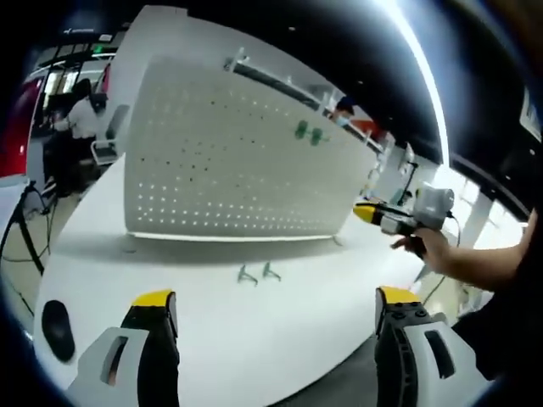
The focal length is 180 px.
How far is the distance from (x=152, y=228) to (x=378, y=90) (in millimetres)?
3991

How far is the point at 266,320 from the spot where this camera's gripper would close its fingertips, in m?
0.22

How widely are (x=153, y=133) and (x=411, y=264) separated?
3.729 ft

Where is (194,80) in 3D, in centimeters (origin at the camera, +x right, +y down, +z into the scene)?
(-13.7, -22.0, 23.1)

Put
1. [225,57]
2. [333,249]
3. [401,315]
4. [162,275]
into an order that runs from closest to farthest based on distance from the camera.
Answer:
[401,315]
[162,275]
[333,249]
[225,57]

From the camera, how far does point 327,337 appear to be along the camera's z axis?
10.62 inches

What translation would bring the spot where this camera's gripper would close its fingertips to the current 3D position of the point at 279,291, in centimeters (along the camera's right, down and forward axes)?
(1.4, 12.8, 23.2)

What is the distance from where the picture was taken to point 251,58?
82.00 inches

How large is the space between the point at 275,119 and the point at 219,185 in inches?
7.08

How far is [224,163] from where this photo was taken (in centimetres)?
34.4

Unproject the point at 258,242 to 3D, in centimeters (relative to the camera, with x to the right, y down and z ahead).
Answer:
(-4.4, 9.6, 49.4)

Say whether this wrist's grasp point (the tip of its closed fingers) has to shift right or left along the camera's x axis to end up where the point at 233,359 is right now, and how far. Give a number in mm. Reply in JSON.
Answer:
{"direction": "left", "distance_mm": 57}

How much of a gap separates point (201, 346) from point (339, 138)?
21.84 inches

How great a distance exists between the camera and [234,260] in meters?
0.39

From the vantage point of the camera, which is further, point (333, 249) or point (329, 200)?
point (333, 249)

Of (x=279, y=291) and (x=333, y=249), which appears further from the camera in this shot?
(x=333, y=249)

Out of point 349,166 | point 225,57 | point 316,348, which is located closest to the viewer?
point 316,348

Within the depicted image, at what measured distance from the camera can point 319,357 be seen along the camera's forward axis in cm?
22.6

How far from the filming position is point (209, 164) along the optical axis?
329 mm

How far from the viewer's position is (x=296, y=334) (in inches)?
10.44

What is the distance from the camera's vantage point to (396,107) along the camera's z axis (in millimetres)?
2769

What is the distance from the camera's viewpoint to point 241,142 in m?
0.34

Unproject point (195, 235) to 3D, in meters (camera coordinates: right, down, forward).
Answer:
(-0.187, 0.066, 0.396)

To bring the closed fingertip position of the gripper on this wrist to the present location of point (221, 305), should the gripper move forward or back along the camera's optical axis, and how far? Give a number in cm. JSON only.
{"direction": "forward", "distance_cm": 15.0}

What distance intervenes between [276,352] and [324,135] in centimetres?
48.0

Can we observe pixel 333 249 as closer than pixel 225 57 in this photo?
Yes

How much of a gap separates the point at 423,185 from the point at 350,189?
0.37m
